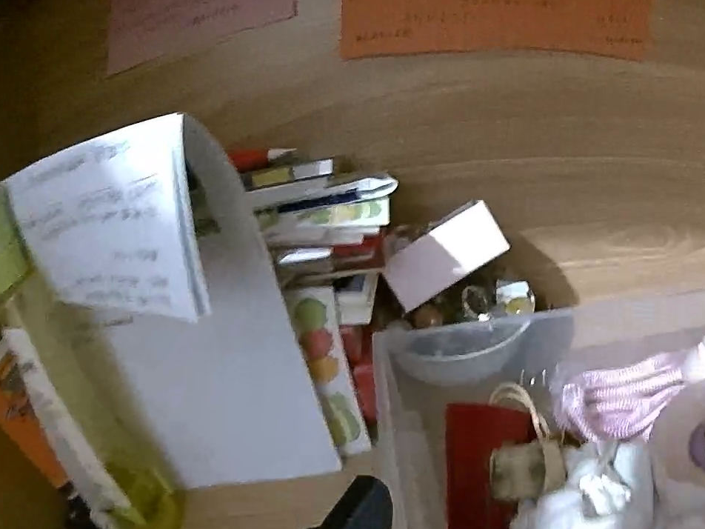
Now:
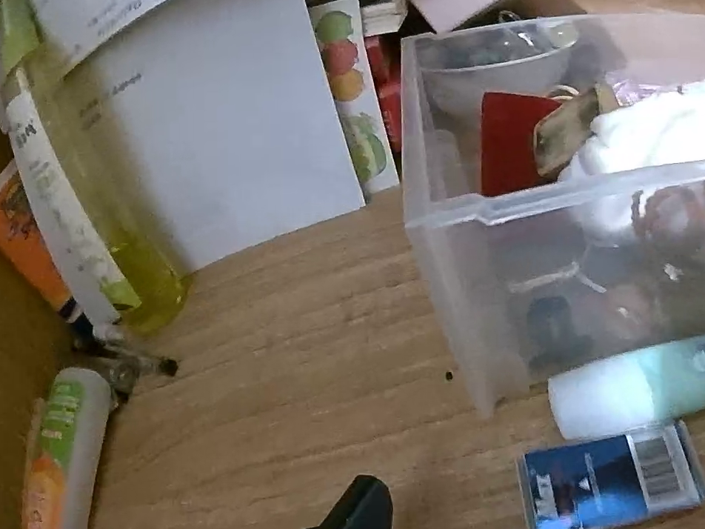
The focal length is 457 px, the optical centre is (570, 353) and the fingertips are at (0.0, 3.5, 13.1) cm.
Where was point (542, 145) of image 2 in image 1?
[497, 475]
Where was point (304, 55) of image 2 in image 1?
[285, 352]
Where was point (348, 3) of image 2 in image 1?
[323, 293]
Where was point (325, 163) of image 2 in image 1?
[303, 429]
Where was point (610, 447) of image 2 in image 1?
out of view
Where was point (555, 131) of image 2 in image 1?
[508, 470]
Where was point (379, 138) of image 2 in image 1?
[353, 414]
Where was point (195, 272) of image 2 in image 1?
[187, 490]
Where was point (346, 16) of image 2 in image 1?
[322, 305]
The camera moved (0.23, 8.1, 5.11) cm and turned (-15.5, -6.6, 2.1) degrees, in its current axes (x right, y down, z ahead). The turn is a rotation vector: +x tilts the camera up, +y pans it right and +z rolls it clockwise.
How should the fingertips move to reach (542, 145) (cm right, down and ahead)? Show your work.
Same point in image 1: (497, 475)
Lens distortion: too large to triangulate
Depth ≈ 16.5 cm
Right of the camera ≈ -1.1 cm
Down from the camera ≈ -8.1 cm
Offset = (right, down, depth) - fingertips = (-1.1, -8.1, 16.5) - (0.0, 3.5, 13.1) = (-1.1, -11.6, 3.4) cm
If I closed now, would that point be between the fingertips? no
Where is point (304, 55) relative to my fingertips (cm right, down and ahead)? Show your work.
Same point in image 1: (285, 352)
Lens distortion: too large to triangulate
Depth ≈ 14.1 cm
Right of the camera ≈ -11.5 cm
Down from the camera ≈ -12.9 cm
Offset = (right, down, depth) - fingertips = (-11.5, -12.9, 14.1) - (0.0, 3.5, 13.1) = (-11.5, -16.4, 1.0) cm
If I closed now, would that point be between the fingertips? no
